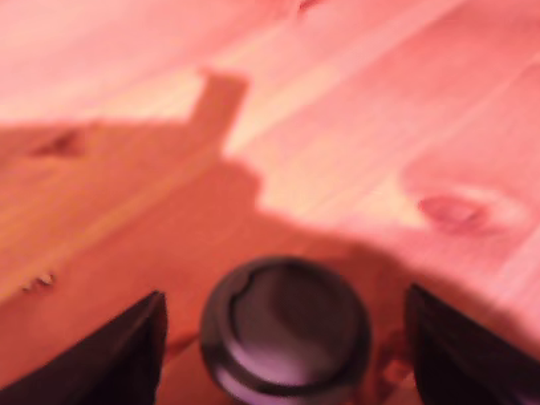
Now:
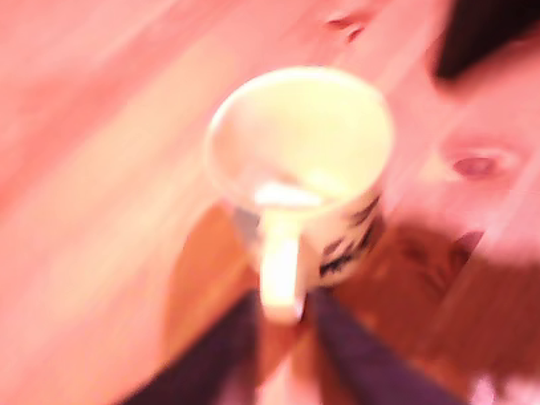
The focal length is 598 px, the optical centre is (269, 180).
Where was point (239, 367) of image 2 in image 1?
on the gripper
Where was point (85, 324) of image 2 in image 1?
out of view
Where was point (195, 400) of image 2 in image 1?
on the gripper
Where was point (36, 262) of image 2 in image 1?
out of view
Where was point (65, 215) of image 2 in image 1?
out of view
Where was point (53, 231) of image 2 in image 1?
out of view
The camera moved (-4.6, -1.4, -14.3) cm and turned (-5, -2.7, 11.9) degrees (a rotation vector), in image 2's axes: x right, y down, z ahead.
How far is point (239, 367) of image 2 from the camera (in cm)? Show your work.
Same point in image 1: it moves with the camera, so can't triangulate
Depth by eye ≈ 10.3 cm
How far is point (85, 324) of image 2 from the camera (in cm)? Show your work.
Same point in image 1: out of view, so can't triangulate
Depth by eye ≈ 31.3 cm
